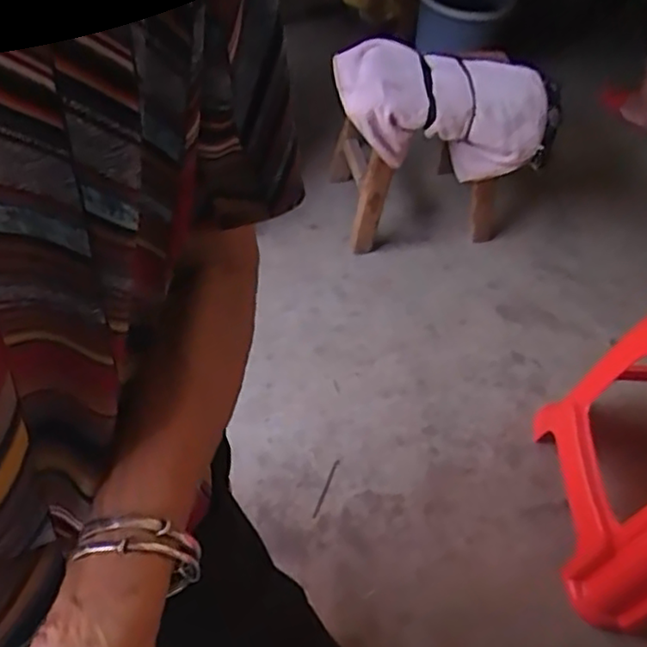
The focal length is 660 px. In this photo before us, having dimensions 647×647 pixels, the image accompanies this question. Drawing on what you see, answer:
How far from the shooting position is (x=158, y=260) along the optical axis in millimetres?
321

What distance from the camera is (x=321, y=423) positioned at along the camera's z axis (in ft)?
3.896

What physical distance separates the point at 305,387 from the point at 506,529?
0.427 m

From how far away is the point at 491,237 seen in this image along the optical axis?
1489mm

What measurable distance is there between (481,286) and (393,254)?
0.659 feet

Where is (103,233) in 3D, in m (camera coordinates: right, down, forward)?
(-0.089, -0.036, 0.266)

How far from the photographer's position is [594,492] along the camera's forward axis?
0.969 m

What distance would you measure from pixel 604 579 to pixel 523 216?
85.2cm

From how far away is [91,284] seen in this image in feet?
0.892

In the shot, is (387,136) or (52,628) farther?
(387,136)

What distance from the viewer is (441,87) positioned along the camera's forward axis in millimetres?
1250

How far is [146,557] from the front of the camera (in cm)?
29.1

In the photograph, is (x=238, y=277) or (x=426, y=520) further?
(x=426, y=520)

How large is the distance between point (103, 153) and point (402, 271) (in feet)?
4.012

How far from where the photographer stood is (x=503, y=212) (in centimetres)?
153.2

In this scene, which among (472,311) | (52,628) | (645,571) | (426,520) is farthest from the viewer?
(472,311)

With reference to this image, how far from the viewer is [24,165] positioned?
23.2 centimetres

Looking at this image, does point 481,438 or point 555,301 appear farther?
point 555,301

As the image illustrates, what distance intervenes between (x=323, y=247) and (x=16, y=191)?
119.4 cm

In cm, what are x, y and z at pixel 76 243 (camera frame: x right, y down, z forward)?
(-9.8, -3.2, 26.0)

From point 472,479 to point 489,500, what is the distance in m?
0.045

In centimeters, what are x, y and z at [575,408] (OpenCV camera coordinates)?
(40.9, 13.8, 106.8)

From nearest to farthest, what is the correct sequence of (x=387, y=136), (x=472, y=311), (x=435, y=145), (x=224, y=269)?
(x=224, y=269) → (x=387, y=136) → (x=472, y=311) → (x=435, y=145)
